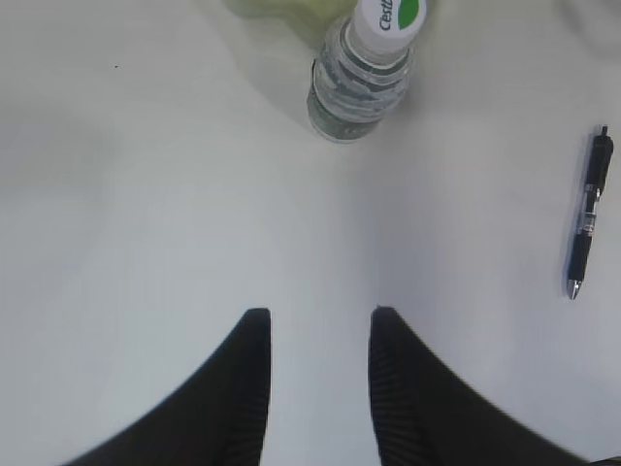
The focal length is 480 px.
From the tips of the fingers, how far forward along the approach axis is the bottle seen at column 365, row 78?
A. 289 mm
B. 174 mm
B. 174 mm
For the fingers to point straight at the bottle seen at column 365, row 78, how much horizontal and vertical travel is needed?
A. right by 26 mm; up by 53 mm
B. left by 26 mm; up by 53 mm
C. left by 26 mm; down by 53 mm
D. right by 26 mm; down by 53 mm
A. right by 26 mm; up by 53 mm
